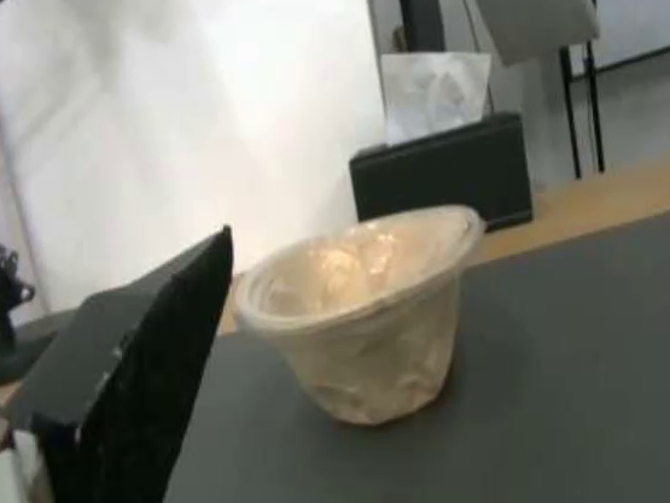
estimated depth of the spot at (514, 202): 63.8 centimeters
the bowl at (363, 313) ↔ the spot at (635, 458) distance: 12.9 centimeters
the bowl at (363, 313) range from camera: 26.3 centimeters
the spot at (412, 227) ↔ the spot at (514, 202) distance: 26.2 centimeters
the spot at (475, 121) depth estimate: 67.6 centimeters
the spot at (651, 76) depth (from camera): 265.7 centimeters
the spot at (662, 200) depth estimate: 56.1 centimeters
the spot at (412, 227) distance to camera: 42.3 centimeters
